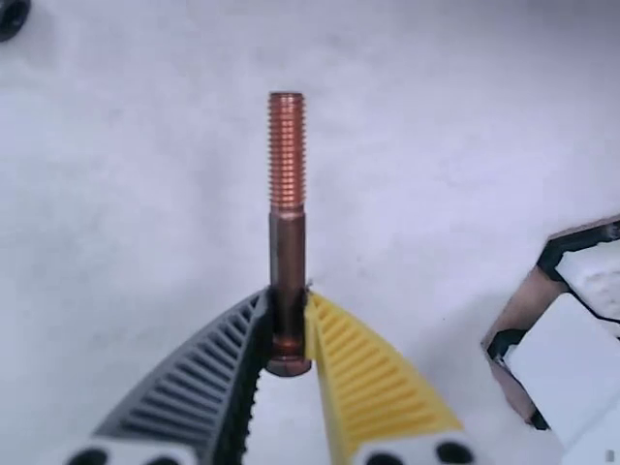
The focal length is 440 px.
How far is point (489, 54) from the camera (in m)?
0.16
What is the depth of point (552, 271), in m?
0.20
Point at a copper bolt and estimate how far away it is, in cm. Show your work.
Pixel: (287, 212)
Endpoints: (288, 92), (288, 377)
Size in pixels = 377 - 92 = 285 px
Actual size ≈ 7.7 cm
Depth = focal length * actual size / size in pixels = 440 * 7.7 / 285 = 11.9 cm
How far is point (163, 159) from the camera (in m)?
0.17
